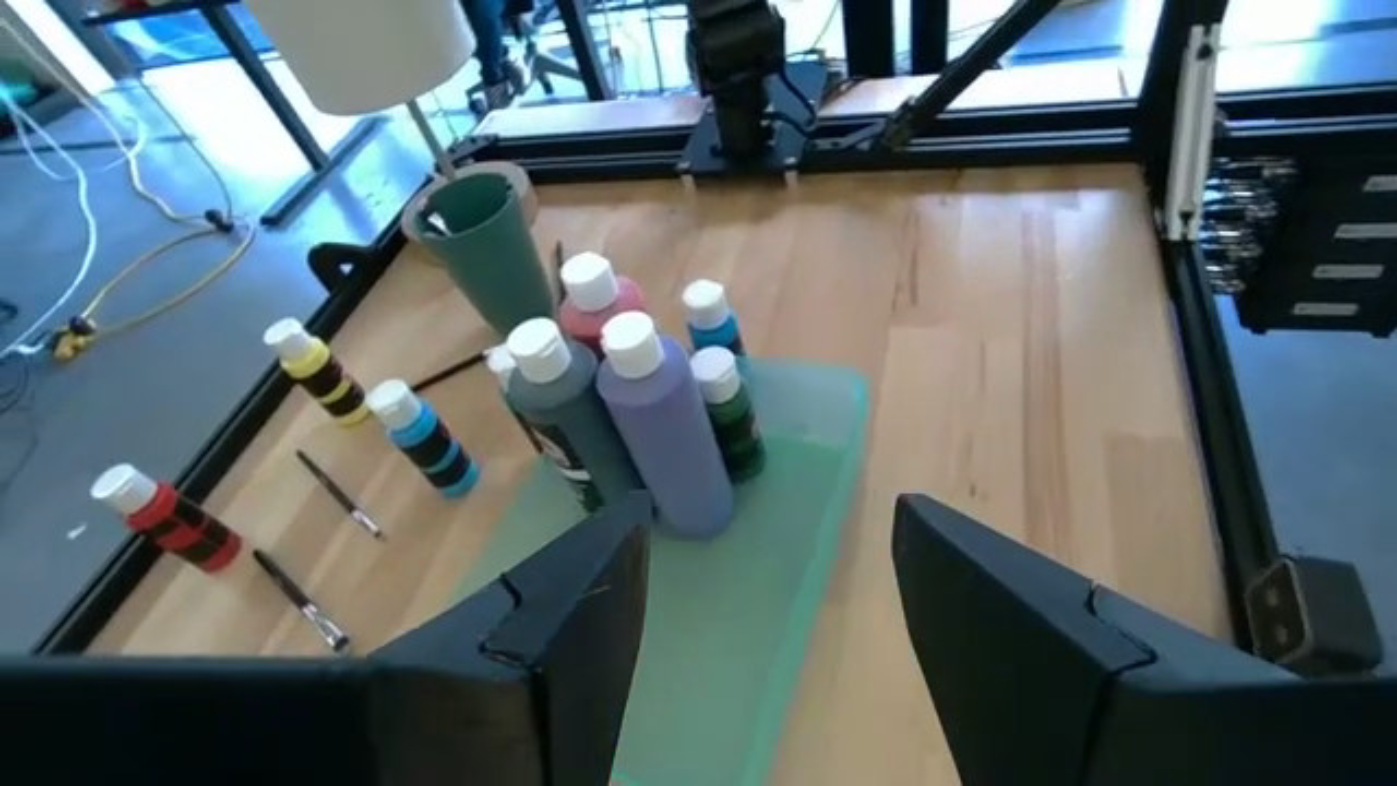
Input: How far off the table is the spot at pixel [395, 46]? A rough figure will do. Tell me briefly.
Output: It's 21 centimetres up.
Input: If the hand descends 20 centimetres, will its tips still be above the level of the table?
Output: yes
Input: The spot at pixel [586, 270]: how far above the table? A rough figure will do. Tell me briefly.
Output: Its height is 16 centimetres.
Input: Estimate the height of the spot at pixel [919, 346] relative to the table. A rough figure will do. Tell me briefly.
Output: It's 0 centimetres up.
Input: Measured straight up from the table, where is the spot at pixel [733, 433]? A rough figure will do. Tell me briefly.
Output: It's 6 centimetres up.
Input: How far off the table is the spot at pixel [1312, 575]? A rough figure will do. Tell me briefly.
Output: It's 6 centimetres up.
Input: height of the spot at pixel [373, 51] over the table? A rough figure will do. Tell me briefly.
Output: It's 21 centimetres up.
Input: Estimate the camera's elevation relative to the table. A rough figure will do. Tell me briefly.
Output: The camera is at 39 centimetres.
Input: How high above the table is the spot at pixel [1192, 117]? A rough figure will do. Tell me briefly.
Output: It's 6 centimetres up.
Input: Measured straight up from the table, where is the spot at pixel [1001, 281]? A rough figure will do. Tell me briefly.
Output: Its height is 0 centimetres.
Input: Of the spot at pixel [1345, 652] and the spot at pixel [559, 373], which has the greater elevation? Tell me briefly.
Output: The spot at pixel [559, 373] is higher.
